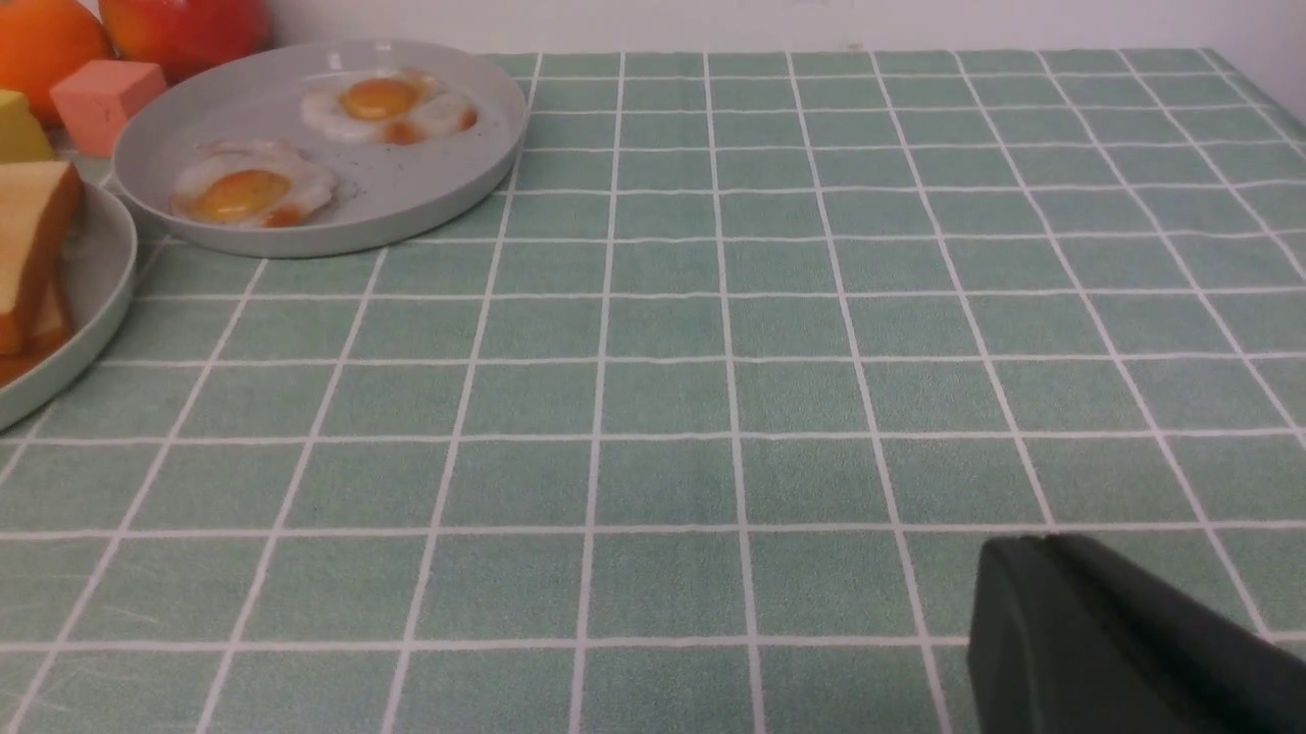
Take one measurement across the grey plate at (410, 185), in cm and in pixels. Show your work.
Physical span ≈ 18.2 cm
Edge pixels: (113, 172), (525, 126)
Span in pixels = √((525 - 113)² + (172 - 126)²) = 415 px
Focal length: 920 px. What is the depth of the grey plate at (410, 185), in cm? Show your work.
Depth = focal length · physical span / span in pixels = 920 · 18.2 / 415 = 40.3 cm
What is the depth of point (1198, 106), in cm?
48.4
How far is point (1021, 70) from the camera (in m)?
0.518
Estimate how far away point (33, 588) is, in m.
0.272
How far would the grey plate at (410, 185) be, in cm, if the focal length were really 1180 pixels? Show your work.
Depth = focal length · physical span / span in pixels = 1180 · 18.2 / 415 = 51.7 cm
